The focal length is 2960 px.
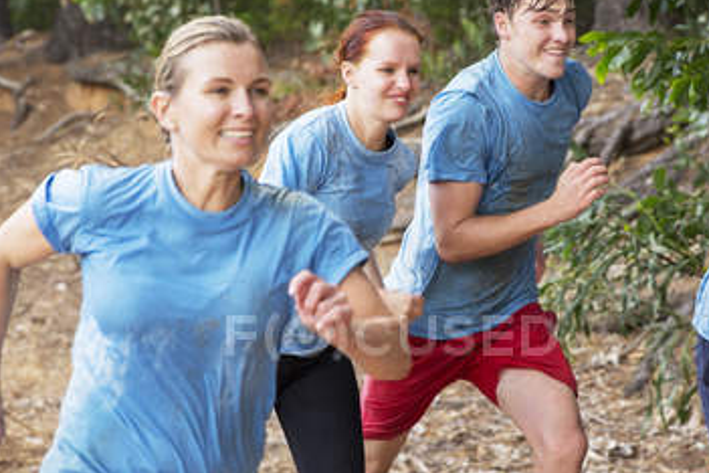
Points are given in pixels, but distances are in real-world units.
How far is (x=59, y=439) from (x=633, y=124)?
16.4m

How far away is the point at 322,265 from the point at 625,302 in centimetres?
719

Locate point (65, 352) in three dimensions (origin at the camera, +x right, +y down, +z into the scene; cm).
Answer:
(-215, 86, 2204)

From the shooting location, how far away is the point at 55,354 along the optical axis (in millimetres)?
21890

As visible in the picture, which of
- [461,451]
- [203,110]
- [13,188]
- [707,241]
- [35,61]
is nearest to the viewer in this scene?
[203,110]

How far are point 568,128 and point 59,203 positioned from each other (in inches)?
138

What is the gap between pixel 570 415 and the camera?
910 centimetres

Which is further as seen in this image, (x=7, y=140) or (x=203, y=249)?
(x=7, y=140)

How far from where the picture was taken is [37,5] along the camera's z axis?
45.2 m

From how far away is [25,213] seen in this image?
6363 mm

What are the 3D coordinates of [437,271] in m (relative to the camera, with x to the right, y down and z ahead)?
(0.26, 0.11, 9.46)

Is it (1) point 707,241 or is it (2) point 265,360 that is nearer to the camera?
(2) point 265,360

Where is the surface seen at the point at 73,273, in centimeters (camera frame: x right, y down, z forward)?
(-252, 34, 2662)

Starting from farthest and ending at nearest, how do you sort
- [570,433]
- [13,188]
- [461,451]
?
1. [13,188]
2. [461,451]
3. [570,433]

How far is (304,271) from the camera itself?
605 cm

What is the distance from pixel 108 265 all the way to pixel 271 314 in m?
0.37

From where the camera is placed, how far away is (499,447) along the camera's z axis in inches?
652

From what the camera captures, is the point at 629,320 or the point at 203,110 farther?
the point at 629,320

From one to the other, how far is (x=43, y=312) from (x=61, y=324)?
0.75 meters

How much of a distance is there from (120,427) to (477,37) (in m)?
18.0

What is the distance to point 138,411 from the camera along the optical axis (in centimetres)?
615

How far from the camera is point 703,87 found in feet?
37.5

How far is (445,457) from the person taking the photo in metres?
16.3
